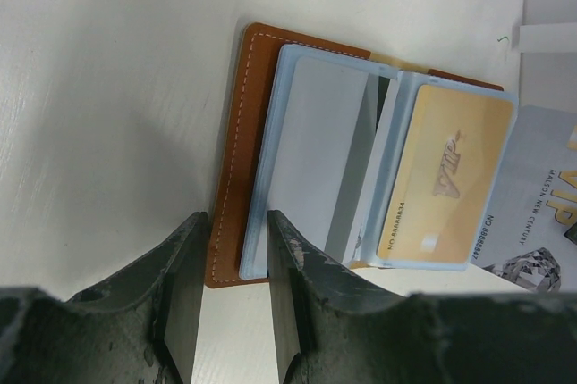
- you're the gripper. is the gold card at (460, 122) less than 200 millimeters from your fingertips? Write 1 for yes and 0 for no.
- 1
- From fingertips to the brown card holder at (265, 37), what's the distance?
- 67 millimeters
